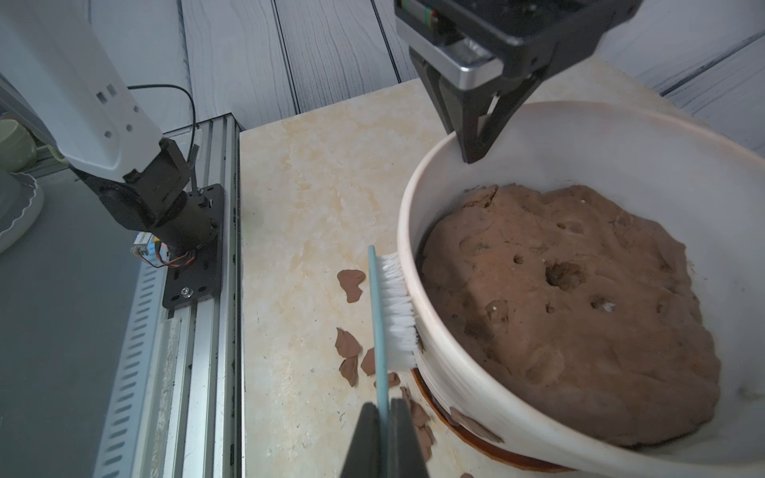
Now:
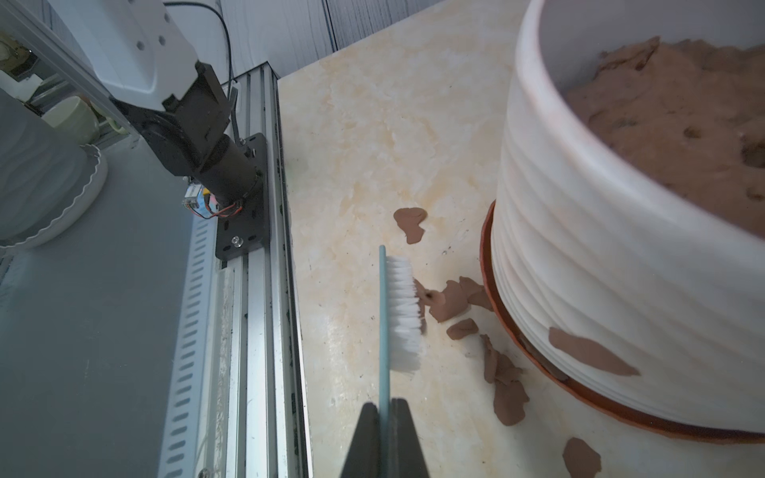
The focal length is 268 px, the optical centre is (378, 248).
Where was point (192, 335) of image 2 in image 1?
[130, 387]
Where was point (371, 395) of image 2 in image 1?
[306, 444]
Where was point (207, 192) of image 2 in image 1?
[158, 240]
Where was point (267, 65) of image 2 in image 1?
[230, 115]
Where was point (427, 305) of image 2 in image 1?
[359, 359]
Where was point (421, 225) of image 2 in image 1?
[360, 286]
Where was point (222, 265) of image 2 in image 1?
[169, 315]
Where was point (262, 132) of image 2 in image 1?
[220, 181]
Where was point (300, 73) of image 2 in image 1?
[262, 129]
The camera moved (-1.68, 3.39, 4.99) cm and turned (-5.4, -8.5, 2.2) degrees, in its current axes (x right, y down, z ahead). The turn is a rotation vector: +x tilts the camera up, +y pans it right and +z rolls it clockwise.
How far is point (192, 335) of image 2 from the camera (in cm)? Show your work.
Match in image 1: (130, 387)
Lens distortion: small, but non-square pixels can throw off triangulation
Depth by eye ≈ 29.4 cm
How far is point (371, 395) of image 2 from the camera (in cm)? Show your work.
Match in image 1: (306, 444)
Lens distortion: small, but non-square pixels can throw off triangulation
Depth by eye ≈ 22.0 cm
